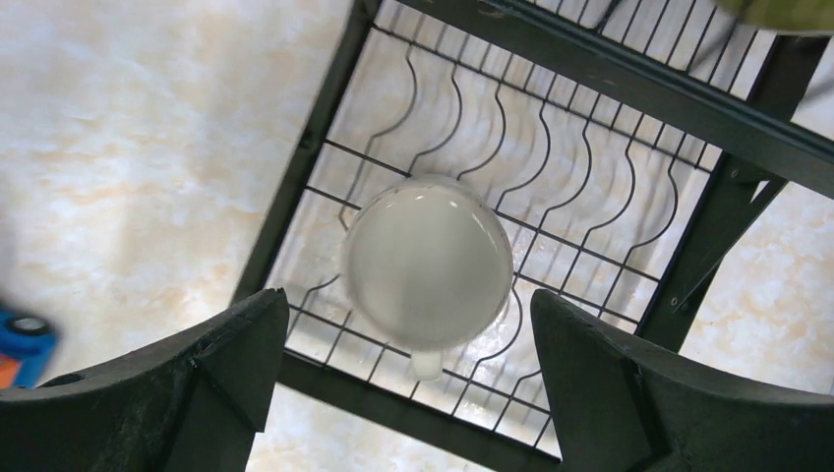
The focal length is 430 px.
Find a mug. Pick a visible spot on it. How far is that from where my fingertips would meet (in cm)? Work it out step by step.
Where the fingertips would meet: pixel (405, 297), depth ≈ 14.9 cm
Mug: pixel (427, 255), depth ≈ 17.9 cm
Forward = object depth − fingertip depth = 17.9 − 14.9 = 3.0 cm
Right of the fingertips ≈ 0.8 cm
Down from the fingertips ≈ -1.4 cm
Straight-line distance = √(forward² + right² + down²) = √(3.0² + 0.8² + (-1.4)²) = 3.4 cm
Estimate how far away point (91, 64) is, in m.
0.334
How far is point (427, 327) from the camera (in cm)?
18.2
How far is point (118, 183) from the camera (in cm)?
34.2
